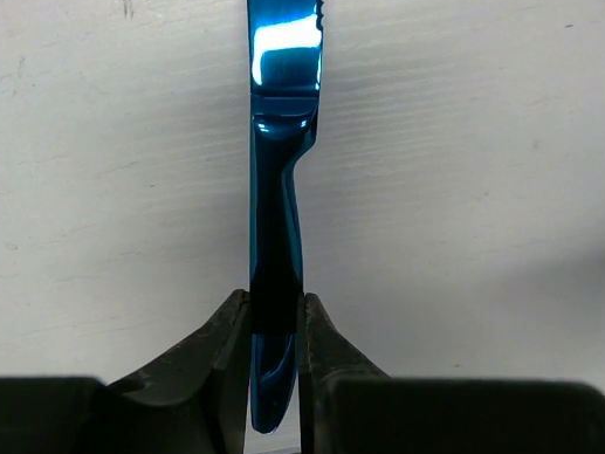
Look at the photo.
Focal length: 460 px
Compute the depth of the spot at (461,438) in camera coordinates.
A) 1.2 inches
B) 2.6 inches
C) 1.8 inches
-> A)
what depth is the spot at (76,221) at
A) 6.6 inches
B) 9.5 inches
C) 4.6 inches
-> A)
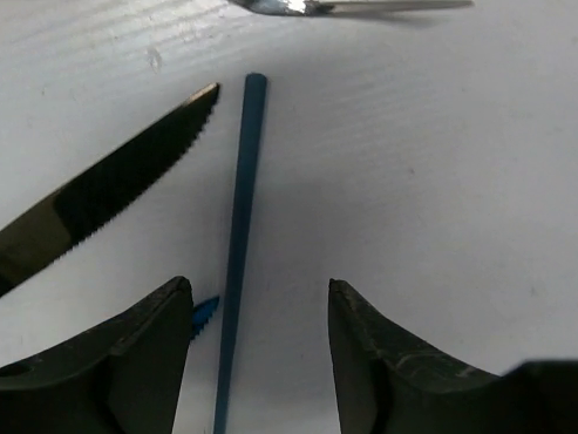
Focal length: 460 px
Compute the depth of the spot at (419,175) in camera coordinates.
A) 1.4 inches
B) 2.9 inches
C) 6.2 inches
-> C)
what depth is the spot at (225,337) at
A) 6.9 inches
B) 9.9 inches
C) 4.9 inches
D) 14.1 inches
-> A)
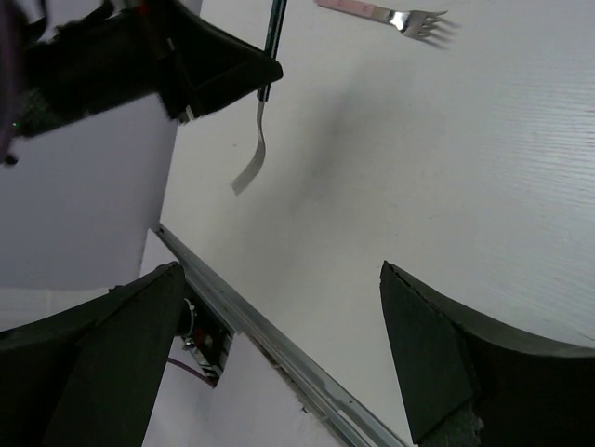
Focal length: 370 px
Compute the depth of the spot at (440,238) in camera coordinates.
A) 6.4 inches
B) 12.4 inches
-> B)
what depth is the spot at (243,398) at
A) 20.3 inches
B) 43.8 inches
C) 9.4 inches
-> A)
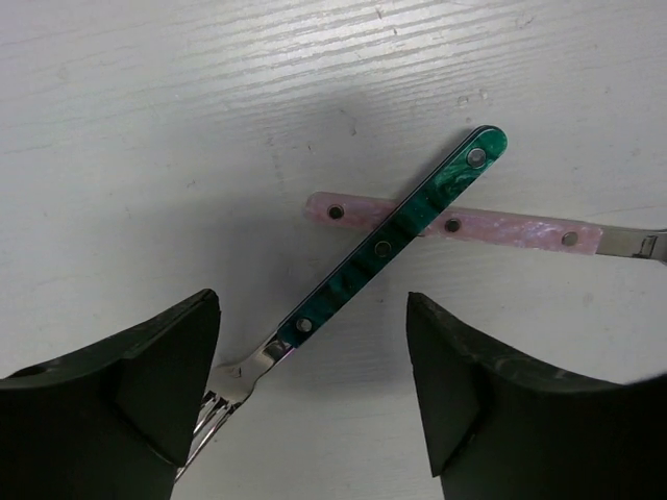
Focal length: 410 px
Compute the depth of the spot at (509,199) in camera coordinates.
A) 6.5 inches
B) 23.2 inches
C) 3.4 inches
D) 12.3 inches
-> A)
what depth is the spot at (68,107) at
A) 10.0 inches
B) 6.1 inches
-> B)
